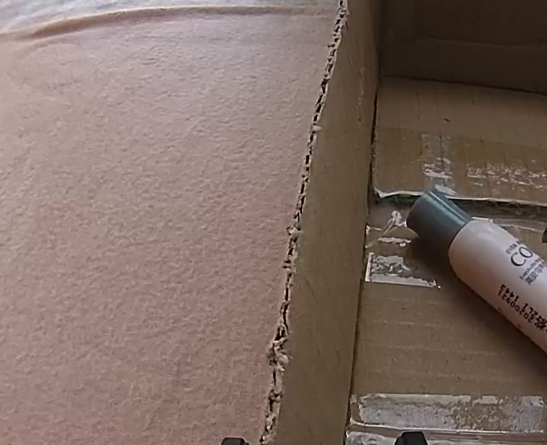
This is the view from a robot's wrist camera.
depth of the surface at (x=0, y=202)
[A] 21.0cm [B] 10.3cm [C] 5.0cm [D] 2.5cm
A
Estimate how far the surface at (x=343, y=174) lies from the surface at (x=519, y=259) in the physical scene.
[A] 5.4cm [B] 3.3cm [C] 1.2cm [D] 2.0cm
A
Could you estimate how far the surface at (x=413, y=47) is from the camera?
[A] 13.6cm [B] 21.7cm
B
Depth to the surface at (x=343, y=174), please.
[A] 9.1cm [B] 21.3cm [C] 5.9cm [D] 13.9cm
D
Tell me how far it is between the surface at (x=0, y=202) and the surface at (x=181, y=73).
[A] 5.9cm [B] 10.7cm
B
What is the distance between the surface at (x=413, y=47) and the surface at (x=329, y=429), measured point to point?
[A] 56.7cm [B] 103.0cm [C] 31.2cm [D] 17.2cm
D
